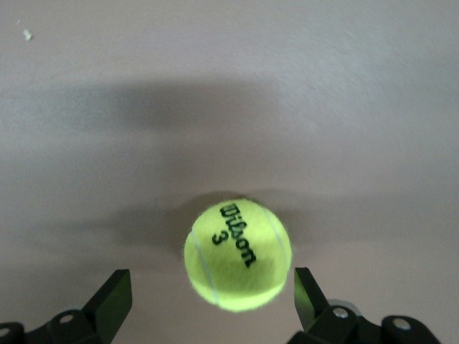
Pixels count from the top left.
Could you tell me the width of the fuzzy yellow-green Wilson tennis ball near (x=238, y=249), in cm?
Width-wise, the fuzzy yellow-green Wilson tennis ball near (x=238, y=249) comes in at 6.4cm.
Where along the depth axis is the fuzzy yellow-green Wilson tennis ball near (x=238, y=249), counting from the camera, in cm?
The fuzzy yellow-green Wilson tennis ball near (x=238, y=249) sits 15.3cm from the camera.
